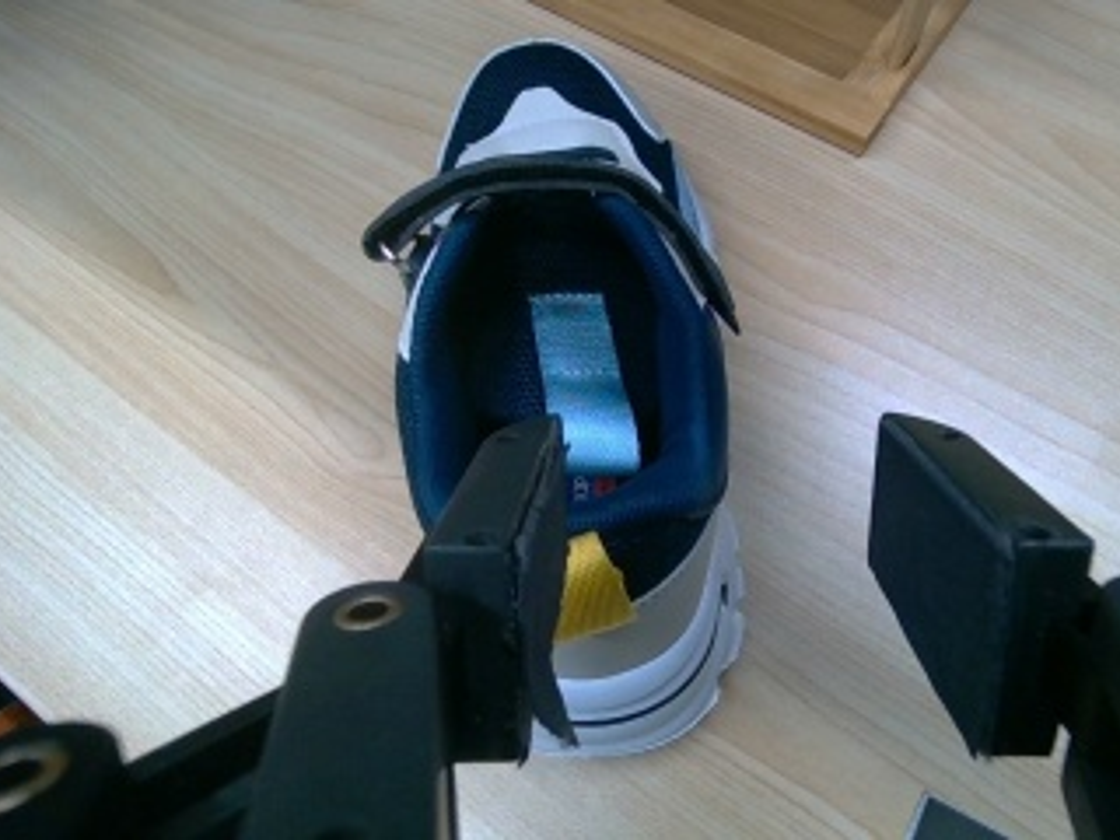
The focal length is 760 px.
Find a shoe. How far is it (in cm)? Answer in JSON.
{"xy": [547, 246], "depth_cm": 20.9}
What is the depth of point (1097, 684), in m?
0.07
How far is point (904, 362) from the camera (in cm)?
25.5
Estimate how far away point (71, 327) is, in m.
0.27
